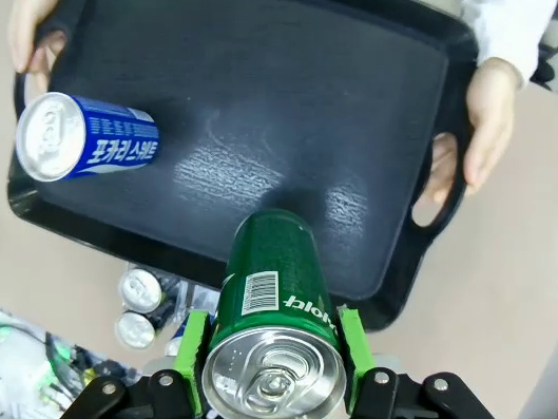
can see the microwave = No.
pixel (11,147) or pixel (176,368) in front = Pixel (176,368).
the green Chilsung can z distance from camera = 0.123 m.
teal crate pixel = No teal crate in this image.
